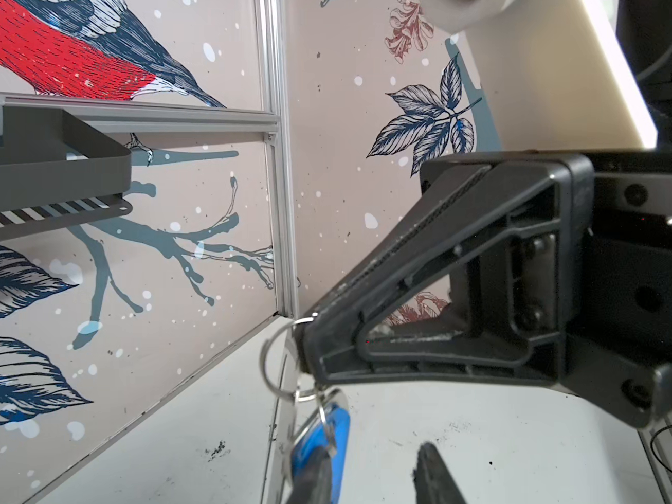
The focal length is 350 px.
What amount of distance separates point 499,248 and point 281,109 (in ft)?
2.379

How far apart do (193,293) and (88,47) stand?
14.65 inches

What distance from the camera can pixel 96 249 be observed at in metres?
0.523

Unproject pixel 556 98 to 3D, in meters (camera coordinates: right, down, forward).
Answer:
(0.069, -0.045, 0.103)

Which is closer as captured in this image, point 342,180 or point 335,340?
point 335,340

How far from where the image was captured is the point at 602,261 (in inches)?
3.60

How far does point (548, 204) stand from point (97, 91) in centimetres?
58.0

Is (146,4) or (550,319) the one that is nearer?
(550,319)

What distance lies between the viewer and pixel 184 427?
54.2cm

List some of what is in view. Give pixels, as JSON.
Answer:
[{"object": "blue tag", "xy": [333, 435]}, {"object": "small wire ring", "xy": [272, 356]}]

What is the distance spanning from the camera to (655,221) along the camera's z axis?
8.5cm

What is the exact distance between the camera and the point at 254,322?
0.826 metres

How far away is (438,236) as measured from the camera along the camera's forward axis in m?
0.093

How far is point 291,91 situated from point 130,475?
665 mm

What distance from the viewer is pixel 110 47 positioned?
50.4 cm

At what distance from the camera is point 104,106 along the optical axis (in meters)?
0.454

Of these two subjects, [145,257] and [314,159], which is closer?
[145,257]

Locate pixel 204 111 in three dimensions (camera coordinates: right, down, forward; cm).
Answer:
(-20.9, -21.3, 59.3)
